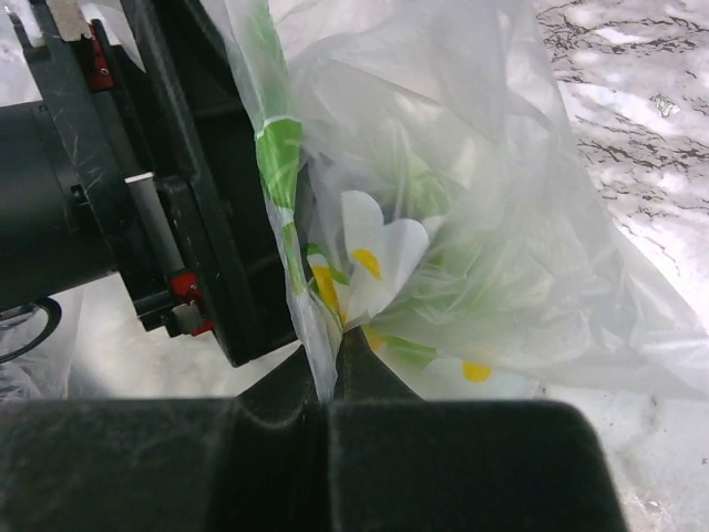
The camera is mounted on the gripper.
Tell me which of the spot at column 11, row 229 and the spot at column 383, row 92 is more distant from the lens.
the spot at column 383, row 92
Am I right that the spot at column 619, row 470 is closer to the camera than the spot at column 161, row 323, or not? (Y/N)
N
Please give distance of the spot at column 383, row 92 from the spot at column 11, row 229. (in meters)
0.161 meters
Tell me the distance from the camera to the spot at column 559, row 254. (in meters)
0.184 meters
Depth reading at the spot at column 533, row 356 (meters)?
0.189 meters
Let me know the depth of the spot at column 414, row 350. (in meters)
0.205 meters
